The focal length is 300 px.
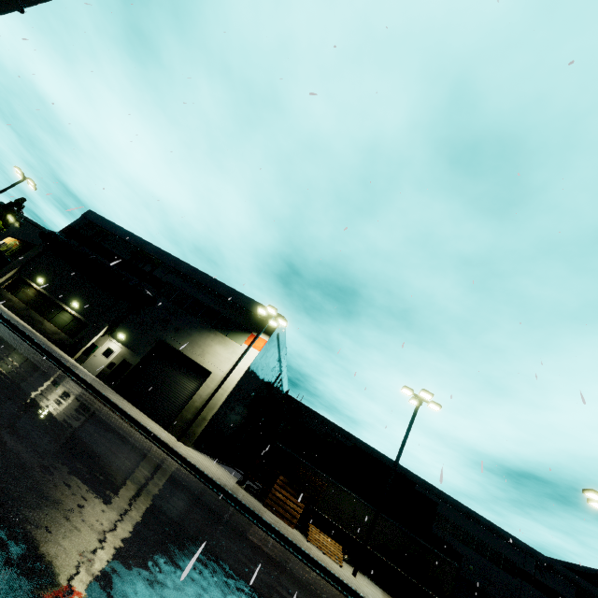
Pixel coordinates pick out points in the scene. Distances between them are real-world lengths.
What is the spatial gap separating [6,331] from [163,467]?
440 inches

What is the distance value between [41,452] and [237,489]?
13031 millimetres

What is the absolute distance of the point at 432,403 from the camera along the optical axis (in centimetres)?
1841

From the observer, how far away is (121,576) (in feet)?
10.6

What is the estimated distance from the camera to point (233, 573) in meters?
5.43

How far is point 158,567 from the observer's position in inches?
153

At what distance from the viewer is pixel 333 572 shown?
1100cm

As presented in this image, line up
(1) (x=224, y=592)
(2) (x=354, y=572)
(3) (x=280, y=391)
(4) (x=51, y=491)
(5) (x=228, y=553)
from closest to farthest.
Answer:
(4) (x=51, y=491), (1) (x=224, y=592), (5) (x=228, y=553), (2) (x=354, y=572), (3) (x=280, y=391)

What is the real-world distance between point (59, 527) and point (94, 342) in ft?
75.1

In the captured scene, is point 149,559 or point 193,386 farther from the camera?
point 193,386

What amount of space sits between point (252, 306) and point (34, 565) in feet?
70.8

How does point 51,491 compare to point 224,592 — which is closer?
point 51,491

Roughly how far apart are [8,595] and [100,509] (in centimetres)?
239

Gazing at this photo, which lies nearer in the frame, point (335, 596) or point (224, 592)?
point (224, 592)

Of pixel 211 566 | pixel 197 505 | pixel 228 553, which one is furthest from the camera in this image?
pixel 197 505

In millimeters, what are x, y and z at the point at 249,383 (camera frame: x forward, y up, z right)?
(24188, -6841, -4044)

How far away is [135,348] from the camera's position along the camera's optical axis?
72.7 feet

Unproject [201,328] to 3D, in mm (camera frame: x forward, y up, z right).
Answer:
(23188, -2283, -7572)

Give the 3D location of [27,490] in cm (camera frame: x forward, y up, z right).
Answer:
(353, -226, -320)

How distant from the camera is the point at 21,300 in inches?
958

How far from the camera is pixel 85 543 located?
3.34 metres

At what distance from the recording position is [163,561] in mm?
4148

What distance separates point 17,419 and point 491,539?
46.8 metres
